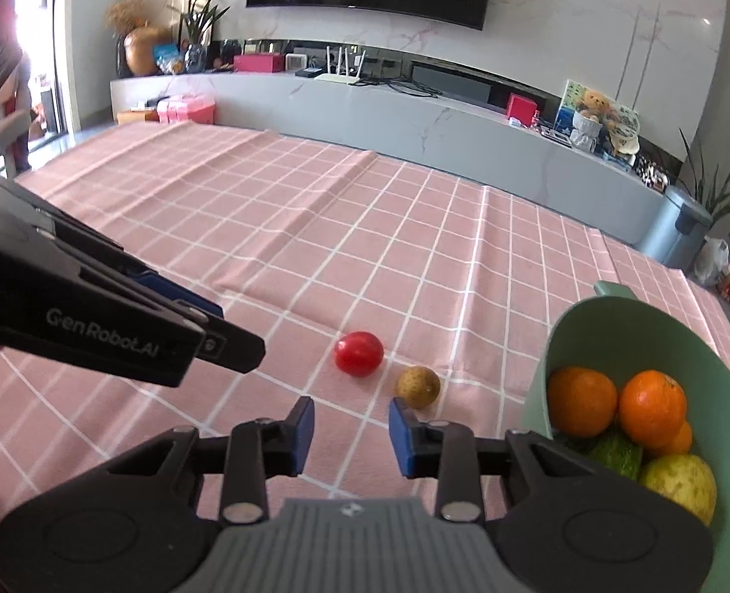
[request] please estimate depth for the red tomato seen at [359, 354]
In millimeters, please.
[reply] Roughly 212 millimeters.
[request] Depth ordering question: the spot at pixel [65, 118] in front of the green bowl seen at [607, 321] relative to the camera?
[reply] Nope.
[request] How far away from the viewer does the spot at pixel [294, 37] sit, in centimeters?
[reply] Roughly 160.2 centimeters.
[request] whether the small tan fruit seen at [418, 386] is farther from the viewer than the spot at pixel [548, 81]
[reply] Nope.
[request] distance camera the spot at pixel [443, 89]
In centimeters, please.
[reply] Roughly 162.1 centimeters.
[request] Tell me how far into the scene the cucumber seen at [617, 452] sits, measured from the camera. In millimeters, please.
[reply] Roughly 146 millimeters.
